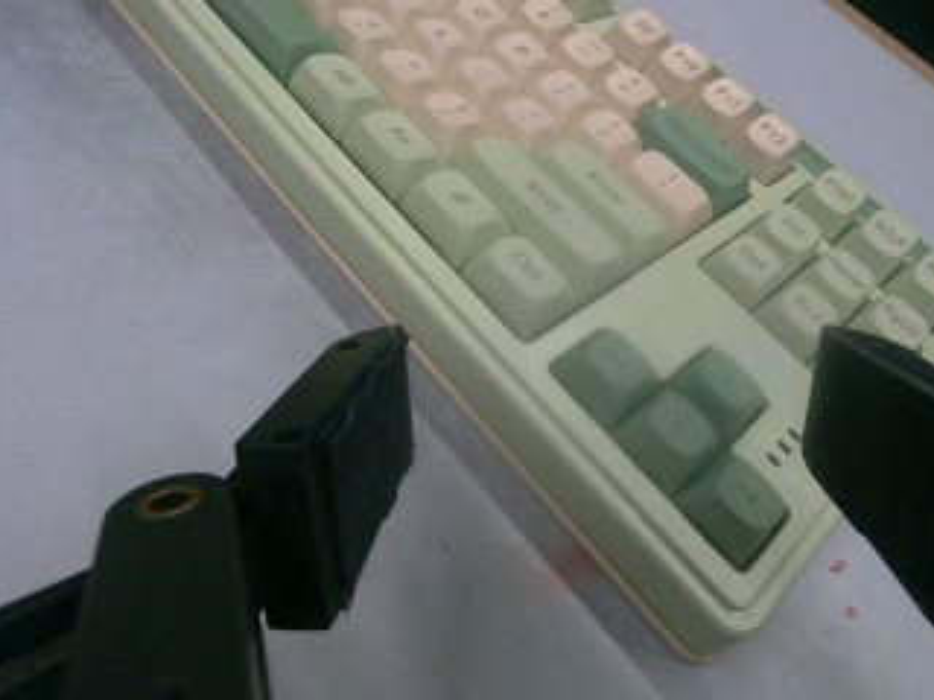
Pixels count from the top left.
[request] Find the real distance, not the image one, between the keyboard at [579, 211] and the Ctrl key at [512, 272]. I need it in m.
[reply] 0.029 metres.
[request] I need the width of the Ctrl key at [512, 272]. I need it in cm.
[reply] 2.2 centimetres.
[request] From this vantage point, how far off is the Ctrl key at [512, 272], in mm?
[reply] 141 millimetres.
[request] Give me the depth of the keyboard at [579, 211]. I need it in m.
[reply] 0.158 metres.
